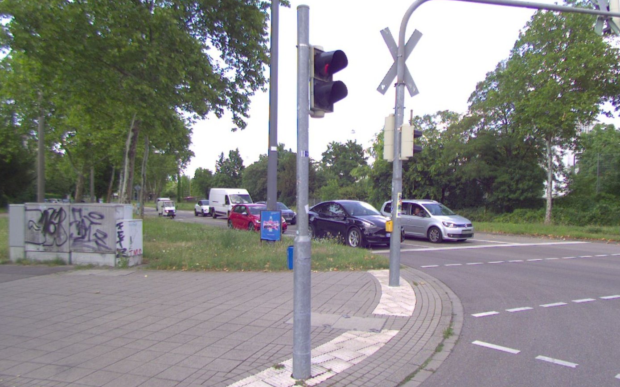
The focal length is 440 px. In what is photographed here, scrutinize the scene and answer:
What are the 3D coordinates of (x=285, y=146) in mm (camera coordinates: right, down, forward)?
(-4366, -8201, 80717)

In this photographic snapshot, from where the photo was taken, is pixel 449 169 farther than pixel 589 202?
Yes

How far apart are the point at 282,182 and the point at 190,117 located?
127ft

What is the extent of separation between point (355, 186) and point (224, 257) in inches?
2444

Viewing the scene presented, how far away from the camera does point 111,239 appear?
10492 millimetres

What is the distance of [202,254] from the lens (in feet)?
37.0

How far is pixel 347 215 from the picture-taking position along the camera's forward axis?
50.1ft

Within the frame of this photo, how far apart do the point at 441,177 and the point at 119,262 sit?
106ft

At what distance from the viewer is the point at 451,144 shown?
34.7 metres

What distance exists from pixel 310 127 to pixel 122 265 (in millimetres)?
8051

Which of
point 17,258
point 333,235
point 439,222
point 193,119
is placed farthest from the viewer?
point 193,119

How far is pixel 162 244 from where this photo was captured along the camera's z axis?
44.6 ft

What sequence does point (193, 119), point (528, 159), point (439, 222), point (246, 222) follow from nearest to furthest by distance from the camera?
point (439, 222) → point (246, 222) → point (193, 119) → point (528, 159)

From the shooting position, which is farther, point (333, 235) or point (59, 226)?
point (333, 235)

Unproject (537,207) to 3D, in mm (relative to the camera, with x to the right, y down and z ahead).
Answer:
(18936, 1122, 35949)

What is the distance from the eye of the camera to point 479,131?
38.3 metres

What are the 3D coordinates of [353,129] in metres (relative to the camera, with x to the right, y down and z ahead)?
(4.28, -5.89, 42.81)

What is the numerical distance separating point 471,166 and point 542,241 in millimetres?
17621

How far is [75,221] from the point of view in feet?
35.0

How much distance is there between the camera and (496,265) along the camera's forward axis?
34.4ft

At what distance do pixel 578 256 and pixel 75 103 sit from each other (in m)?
15.5

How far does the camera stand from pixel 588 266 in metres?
10.3
